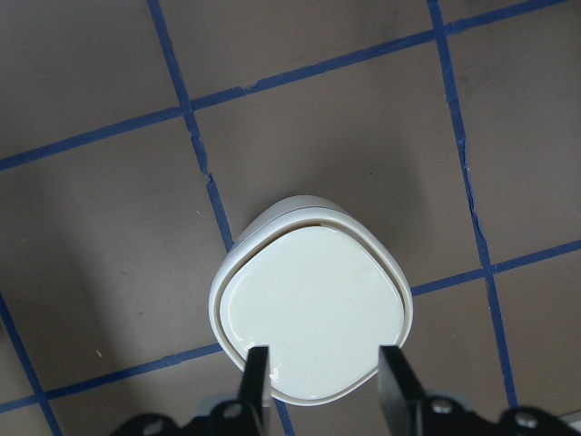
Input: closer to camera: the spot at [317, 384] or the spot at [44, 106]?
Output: the spot at [317, 384]
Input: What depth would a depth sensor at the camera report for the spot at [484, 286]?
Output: 43.1 centimeters
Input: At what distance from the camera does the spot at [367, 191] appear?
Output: 41.0 centimeters
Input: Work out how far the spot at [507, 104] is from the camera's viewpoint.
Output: 39.9 centimeters
